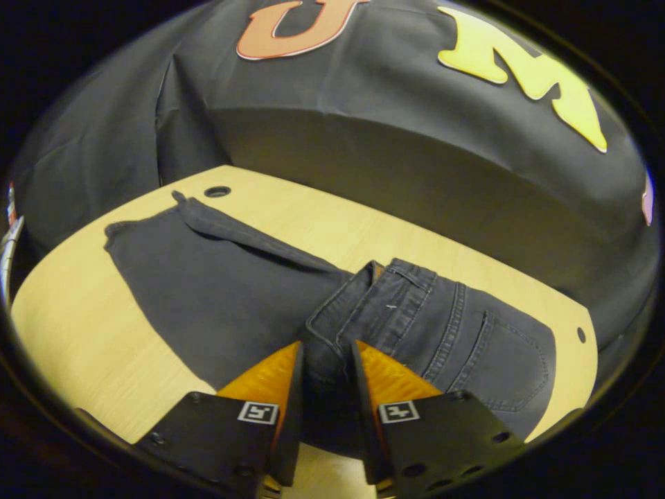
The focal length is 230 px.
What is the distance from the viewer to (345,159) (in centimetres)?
35.3

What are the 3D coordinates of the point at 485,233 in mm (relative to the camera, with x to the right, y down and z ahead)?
(272, -33, 328)

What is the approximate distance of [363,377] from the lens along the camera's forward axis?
0.09 meters

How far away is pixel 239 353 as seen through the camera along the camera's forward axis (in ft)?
0.44

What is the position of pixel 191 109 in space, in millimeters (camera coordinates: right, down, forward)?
(-365, -421, 382)

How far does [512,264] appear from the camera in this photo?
33.1 cm

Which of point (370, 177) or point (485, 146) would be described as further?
point (370, 177)

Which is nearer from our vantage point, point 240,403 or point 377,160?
point 240,403

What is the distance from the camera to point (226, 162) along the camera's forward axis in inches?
20.70

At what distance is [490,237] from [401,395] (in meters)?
0.37

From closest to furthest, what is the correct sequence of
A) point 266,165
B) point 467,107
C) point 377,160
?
point 467,107, point 377,160, point 266,165

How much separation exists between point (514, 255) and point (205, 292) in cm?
48.4

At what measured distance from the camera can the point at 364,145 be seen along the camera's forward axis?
0.32 meters

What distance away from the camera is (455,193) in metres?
0.31

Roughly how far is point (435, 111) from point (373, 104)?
0.304ft

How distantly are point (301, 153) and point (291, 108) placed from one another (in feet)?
0.34

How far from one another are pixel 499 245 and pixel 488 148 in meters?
0.20

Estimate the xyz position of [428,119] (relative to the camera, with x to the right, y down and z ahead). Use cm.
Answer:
(13.7, -20.9, 24.4)

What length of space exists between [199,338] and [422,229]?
37.1 centimetres

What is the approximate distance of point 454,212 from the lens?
13.11 inches

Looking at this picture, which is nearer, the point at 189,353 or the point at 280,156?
the point at 189,353

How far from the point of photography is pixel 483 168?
0.25m

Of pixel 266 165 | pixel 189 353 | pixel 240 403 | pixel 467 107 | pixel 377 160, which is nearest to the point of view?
pixel 240 403
